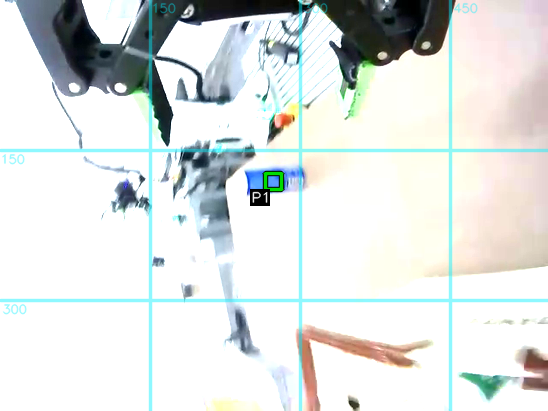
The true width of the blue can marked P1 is 49 millimeters.
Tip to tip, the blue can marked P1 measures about 135 millimeters.
